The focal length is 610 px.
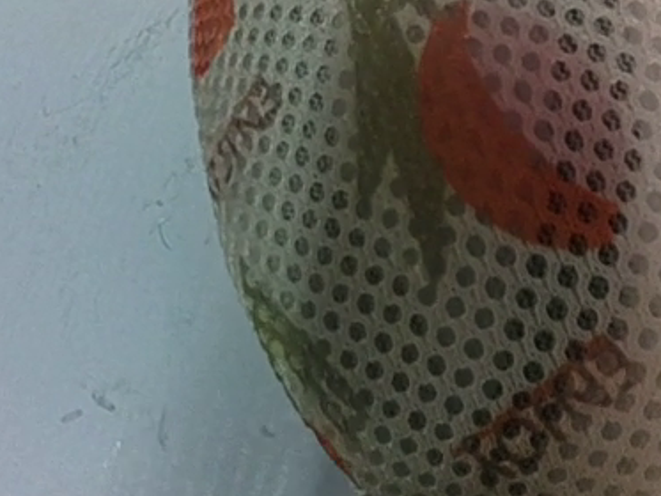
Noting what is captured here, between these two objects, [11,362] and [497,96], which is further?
[11,362]

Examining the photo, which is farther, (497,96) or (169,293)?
(169,293)

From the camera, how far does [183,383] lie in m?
0.122

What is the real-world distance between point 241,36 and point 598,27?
0.043 meters

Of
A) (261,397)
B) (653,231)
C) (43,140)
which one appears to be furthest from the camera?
(43,140)

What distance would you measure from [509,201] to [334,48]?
2.6cm

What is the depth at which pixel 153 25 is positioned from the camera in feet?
0.494

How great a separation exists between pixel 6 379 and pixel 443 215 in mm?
118

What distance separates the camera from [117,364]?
0.126 meters

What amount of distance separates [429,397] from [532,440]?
1.3 centimetres

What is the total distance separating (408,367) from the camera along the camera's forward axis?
0.219 ft

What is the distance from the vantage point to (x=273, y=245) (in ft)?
0.236

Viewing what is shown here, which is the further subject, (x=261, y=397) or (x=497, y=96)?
(x=261, y=397)

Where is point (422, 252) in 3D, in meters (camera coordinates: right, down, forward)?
(0.010, 0.000, 0.065)

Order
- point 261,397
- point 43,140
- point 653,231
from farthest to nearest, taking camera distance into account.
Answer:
point 43,140, point 261,397, point 653,231

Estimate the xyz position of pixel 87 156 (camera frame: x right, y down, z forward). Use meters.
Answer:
(-0.061, -0.022, 0.143)

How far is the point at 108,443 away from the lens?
0.122 m

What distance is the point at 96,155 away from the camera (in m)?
0.142

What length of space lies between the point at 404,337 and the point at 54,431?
3.83 inches

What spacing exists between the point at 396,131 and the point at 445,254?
0.56 inches

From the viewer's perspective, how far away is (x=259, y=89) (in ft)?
0.235

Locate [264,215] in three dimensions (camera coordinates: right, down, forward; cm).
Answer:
(-0.8, -0.4, 7.2)

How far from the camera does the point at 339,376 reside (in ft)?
0.230
